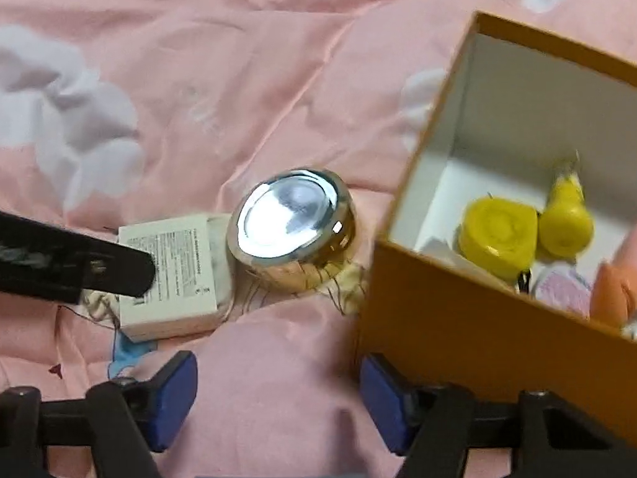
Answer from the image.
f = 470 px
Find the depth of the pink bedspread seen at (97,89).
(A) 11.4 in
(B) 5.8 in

A

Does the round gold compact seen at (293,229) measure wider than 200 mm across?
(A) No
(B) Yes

A

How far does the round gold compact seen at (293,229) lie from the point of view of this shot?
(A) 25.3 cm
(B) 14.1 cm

A

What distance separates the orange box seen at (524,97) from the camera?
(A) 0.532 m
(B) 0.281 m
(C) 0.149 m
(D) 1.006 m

B

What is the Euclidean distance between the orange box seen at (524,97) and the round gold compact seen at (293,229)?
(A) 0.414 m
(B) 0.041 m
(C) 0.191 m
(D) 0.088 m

C

